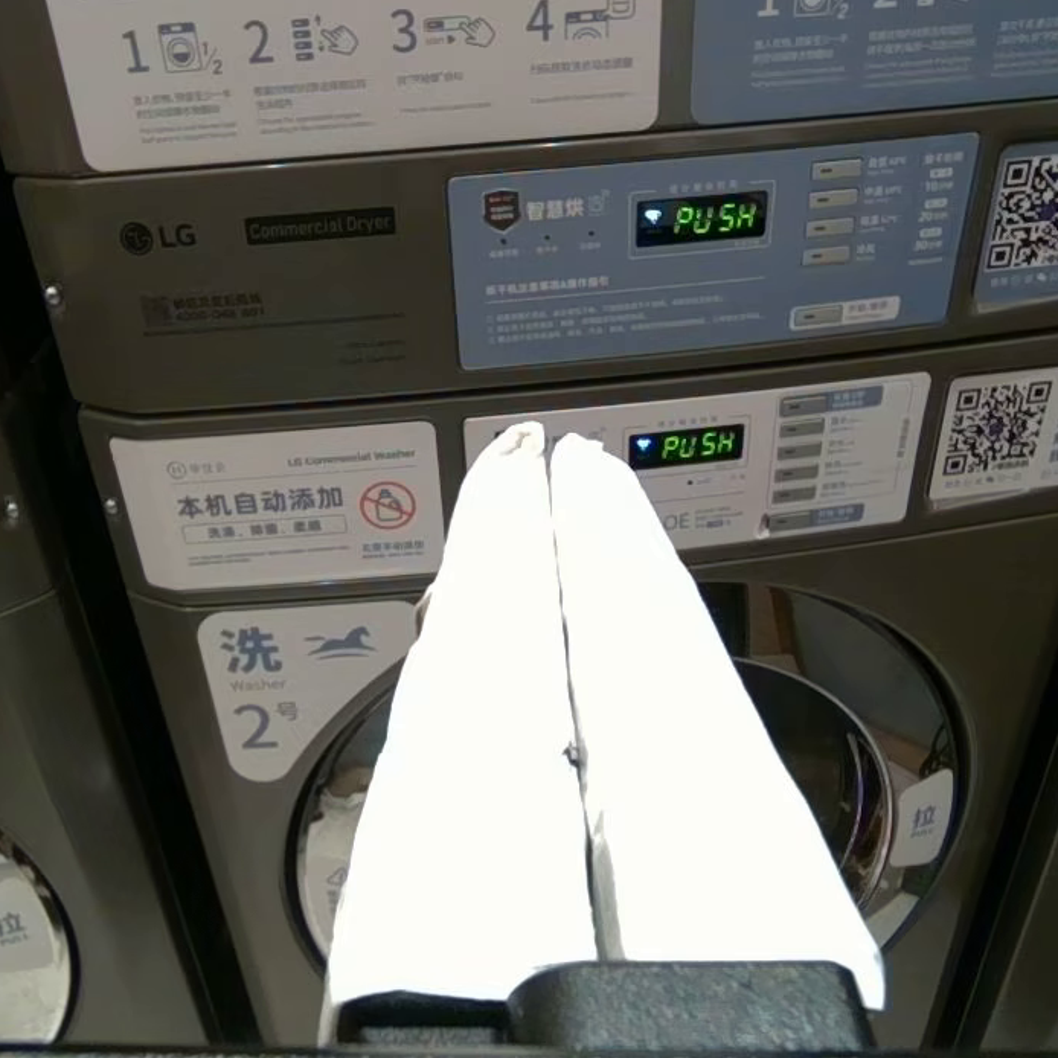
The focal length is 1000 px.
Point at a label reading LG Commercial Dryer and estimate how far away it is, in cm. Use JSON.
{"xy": [247, 66], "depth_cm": 47.3}
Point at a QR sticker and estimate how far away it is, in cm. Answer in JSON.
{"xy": [1054, 183], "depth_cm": 54.4}
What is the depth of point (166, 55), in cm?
46.9
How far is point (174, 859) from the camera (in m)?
0.821
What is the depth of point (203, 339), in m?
0.542
